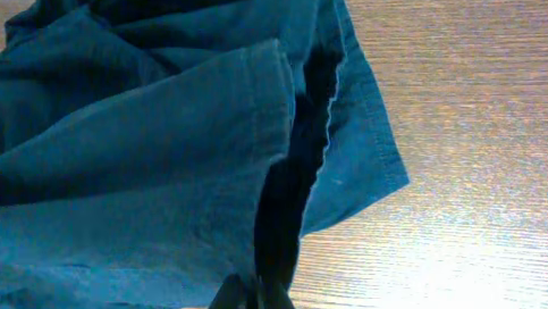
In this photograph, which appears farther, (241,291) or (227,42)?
(227,42)

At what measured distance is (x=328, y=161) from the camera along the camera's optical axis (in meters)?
0.263

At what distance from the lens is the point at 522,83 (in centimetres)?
25.9

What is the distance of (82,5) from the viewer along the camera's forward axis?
0.930 ft

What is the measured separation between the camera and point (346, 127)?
0.867 ft

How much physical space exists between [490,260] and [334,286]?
0.361 ft

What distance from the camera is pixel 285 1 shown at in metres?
0.260

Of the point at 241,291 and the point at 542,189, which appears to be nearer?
the point at 241,291

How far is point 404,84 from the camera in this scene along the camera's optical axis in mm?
269

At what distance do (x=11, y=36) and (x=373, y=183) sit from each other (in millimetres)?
313

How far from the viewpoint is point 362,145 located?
0.265m

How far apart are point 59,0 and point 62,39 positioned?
3.3 cm

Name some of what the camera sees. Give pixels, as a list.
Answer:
- navy garment (118,183)

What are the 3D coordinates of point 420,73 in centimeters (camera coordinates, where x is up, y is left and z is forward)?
(5.7, -10.3, 26.7)

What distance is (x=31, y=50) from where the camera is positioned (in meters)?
0.282

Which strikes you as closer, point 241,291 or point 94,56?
point 241,291

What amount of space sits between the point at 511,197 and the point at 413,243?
0.236 ft

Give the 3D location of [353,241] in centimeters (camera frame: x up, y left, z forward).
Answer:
(-6.4, -5.9, 27.6)
